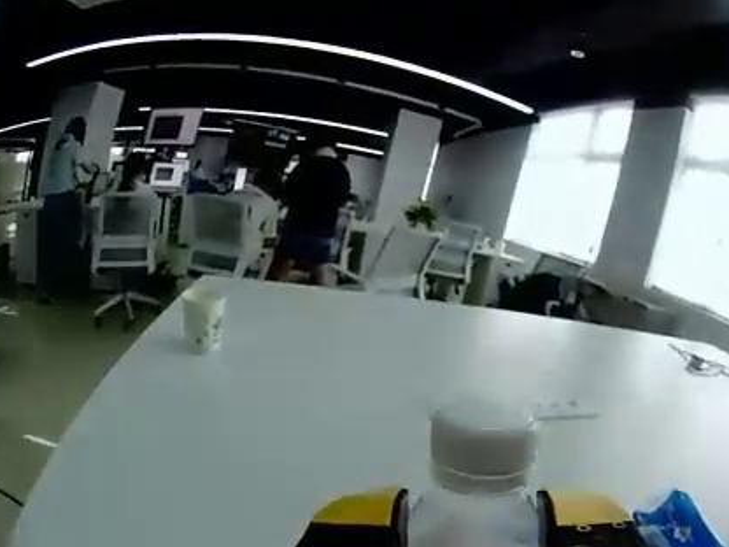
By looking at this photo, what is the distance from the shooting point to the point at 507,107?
467.4 cm

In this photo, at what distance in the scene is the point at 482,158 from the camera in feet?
17.404

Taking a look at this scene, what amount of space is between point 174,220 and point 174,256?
412 millimetres

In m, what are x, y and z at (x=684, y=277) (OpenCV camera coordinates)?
(2.275, -0.064, 1.954)

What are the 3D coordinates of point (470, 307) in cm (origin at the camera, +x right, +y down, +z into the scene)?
(30.7, 9.8, 104.1)

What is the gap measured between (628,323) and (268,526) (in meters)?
2.598

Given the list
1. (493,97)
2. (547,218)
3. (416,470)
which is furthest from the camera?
(493,97)

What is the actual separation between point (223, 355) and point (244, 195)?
6.454 feet

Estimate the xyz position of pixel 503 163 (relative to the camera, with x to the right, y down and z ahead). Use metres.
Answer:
(1.840, -1.577, 4.748)

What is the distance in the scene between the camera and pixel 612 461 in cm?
34.6

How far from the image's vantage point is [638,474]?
0.317 m

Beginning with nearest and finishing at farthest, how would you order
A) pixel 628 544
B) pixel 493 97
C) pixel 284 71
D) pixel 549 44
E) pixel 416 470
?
pixel 628 544
pixel 416 470
pixel 549 44
pixel 493 97
pixel 284 71

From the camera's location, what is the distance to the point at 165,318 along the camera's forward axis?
609 millimetres

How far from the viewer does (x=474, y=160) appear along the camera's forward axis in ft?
18.101

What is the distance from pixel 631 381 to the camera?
25.14 inches

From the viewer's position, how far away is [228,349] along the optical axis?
53.8cm

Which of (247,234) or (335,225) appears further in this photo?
(335,225)

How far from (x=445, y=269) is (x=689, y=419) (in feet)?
9.524

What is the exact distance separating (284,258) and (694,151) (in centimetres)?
327.1

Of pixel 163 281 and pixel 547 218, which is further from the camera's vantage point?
pixel 547 218

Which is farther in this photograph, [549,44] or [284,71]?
[284,71]

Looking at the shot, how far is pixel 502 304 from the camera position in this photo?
2.832 metres

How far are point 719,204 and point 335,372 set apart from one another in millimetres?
2860
